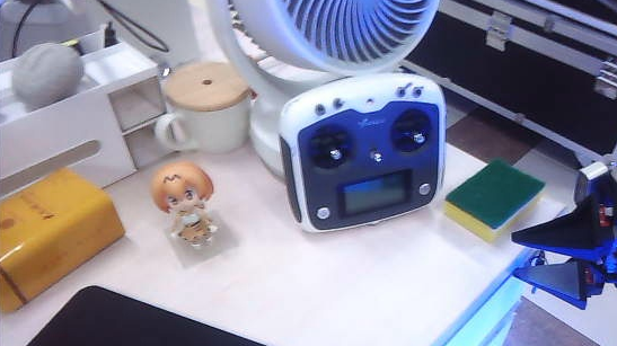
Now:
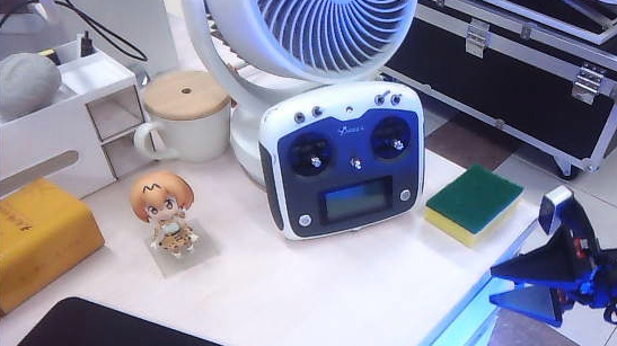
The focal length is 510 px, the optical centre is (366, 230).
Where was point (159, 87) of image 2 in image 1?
[180, 78]
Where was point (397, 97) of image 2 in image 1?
[419, 89]
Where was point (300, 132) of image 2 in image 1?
[320, 124]
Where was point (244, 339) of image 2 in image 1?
[261, 331]
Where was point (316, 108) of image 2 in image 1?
[336, 100]
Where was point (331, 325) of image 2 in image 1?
[348, 318]
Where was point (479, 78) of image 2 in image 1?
[500, 71]
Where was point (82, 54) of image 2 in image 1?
[105, 45]
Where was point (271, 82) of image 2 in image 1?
[291, 74]
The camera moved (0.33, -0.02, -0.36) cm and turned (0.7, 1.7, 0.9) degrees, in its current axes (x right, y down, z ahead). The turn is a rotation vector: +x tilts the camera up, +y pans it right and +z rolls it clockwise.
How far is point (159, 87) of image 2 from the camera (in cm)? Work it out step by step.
Match in image 1: (180, 78)
Lens distortion: small
Corrected for the turn = (180, 78) rotated by (-0.7, -1.7, -0.9) degrees = (161, 86)
Parallax in x = 161 − 159 = 2 px, too small to triangulate
Estimated depth ≈ 64.0 cm
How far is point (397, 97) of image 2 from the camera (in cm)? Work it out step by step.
Match in image 1: (419, 89)
Lens distortion: small
Corrected for the turn = (419, 89) rotated by (-0.7, -1.7, -0.9) degrees = (401, 95)
Parallax in x = 401 − 397 = 4 px, too small to triangulate
Estimated depth ≈ 51.5 cm
